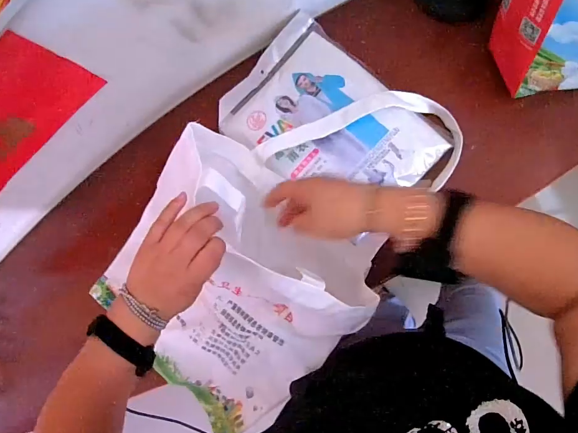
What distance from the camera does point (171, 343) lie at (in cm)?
53.6

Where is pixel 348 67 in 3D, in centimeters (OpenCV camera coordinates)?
(7.3, -18.9, 45.5)

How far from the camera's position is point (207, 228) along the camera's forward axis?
0.348m

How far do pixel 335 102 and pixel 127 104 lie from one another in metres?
0.288

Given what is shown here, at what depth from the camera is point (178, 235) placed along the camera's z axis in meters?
0.335

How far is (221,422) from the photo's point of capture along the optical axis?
51.2cm

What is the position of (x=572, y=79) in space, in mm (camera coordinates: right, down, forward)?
(328, -162, 337)

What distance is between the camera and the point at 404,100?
0.438m

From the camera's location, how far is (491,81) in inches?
17.37

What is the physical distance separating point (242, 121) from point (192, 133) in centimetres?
10.3

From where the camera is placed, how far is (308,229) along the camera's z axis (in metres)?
0.380

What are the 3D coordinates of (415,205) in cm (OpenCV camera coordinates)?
(10.4, -0.9, 30.5)

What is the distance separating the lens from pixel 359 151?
1.459ft

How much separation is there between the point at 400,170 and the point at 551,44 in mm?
233

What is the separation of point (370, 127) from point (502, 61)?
191 millimetres

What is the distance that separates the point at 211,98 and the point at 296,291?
379 millimetres

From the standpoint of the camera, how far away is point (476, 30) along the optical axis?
46.2 cm
